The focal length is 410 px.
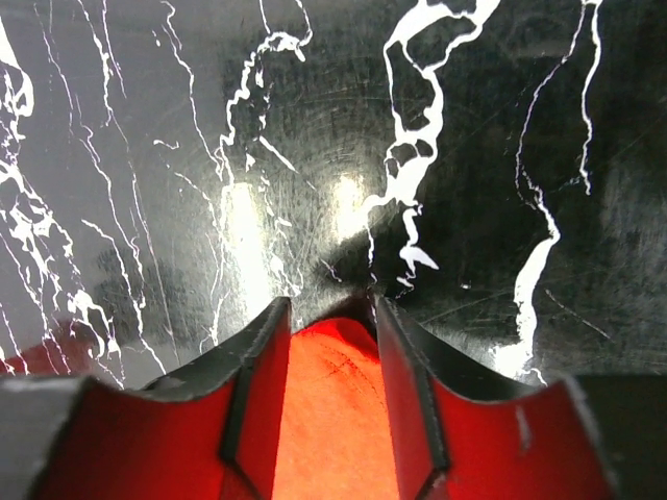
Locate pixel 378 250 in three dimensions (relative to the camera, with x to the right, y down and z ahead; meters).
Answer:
(0.015, -0.001, 0.145)

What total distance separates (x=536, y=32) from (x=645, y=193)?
0.052 meters

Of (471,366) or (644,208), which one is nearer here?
(471,366)

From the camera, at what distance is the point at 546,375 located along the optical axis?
136 millimetres

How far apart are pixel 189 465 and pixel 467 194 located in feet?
0.344

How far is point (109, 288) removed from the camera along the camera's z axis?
21.3cm

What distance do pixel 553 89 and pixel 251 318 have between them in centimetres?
14.0

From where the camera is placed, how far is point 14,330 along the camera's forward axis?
268 millimetres

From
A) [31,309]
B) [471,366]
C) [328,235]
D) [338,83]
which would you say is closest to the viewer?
[471,366]

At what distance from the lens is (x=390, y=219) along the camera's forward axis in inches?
5.49

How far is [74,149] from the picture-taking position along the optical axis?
0.617 feet

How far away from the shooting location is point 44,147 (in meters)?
0.196

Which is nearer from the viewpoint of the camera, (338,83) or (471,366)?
(471,366)

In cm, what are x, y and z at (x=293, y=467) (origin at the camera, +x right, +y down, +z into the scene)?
(-2.2, 10.4, 19.9)

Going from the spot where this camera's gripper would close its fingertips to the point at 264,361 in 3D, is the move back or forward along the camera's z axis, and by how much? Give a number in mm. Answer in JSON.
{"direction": "back", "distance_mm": 55}

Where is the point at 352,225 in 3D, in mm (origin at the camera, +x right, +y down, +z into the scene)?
(5, -10, 146)

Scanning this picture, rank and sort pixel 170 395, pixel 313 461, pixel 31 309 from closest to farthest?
pixel 170 395, pixel 313 461, pixel 31 309

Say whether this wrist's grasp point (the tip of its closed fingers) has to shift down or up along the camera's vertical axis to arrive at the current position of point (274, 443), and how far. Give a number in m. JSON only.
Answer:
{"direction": "down", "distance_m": 0.032}

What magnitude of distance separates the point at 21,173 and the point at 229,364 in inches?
7.81

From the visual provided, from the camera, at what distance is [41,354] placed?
0.871 ft

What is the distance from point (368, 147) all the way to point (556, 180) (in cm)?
5.7

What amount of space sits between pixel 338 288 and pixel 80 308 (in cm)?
16.4

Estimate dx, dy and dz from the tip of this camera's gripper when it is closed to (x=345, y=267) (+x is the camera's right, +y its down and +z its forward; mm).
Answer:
(5, -15, 3)

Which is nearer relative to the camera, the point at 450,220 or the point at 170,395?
the point at 170,395

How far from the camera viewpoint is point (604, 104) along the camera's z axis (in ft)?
0.346

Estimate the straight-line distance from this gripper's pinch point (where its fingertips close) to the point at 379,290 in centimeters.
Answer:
1.8

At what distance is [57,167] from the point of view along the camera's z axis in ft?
0.646
